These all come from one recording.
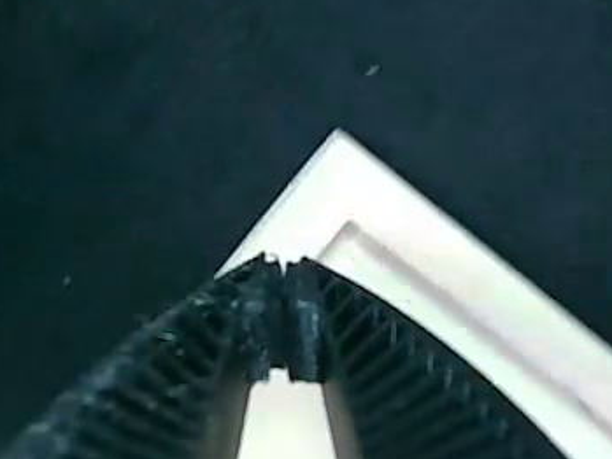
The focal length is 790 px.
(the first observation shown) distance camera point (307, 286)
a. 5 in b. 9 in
a. 5 in
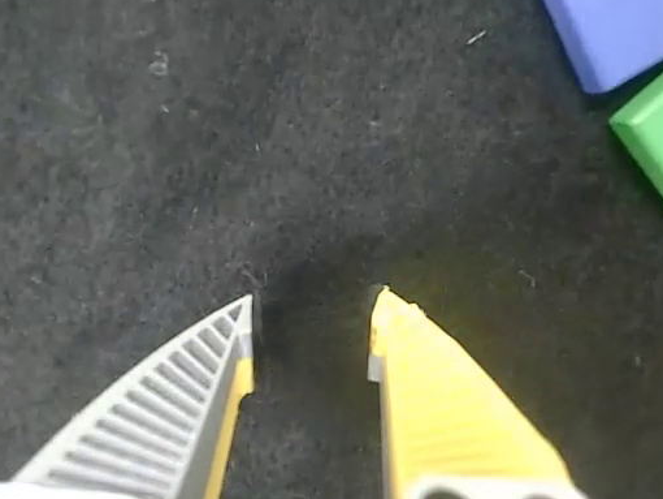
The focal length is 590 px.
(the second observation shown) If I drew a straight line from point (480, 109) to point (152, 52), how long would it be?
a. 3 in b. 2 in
a. 3 in
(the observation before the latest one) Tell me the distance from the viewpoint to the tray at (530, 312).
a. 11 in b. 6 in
b. 6 in
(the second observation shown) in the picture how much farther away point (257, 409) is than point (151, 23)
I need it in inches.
1 in
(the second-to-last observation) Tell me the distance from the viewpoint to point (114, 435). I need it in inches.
4 in
